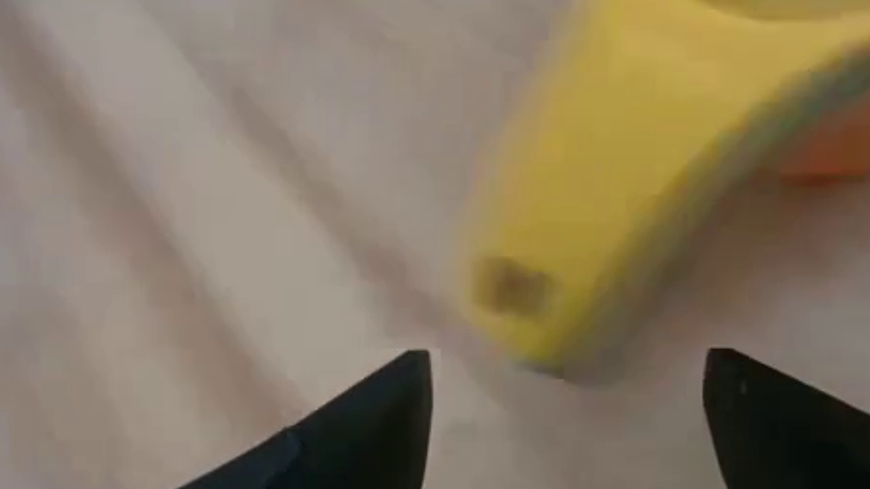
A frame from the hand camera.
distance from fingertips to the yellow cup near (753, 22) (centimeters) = 6.5
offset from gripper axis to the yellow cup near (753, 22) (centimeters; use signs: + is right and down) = [2.9, -5.8]
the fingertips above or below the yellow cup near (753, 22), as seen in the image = below
